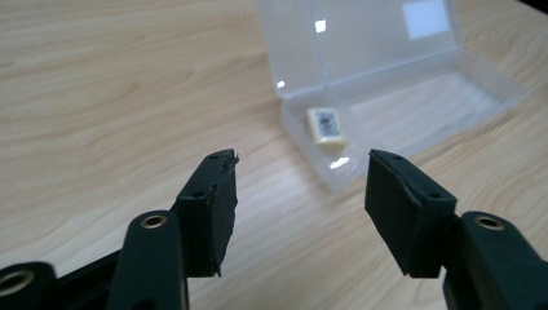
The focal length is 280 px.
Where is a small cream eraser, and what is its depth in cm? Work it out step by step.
Pixel: (325, 120)
Edge pixels: (313, 134), (340, 125)
Size in the image = sqrt((340 - 313)^2 + (134 - 125)^2) = 28 px
Actual size: about 2.1 cm
Depth = focal length * actual size / size in the image = 280 * 2.1 / 28 = 21.0 cm
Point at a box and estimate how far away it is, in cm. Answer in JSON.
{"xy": [370, 60], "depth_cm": 22.9}
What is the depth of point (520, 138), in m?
0.235
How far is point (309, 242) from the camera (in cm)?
15.9
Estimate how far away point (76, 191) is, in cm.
16.0
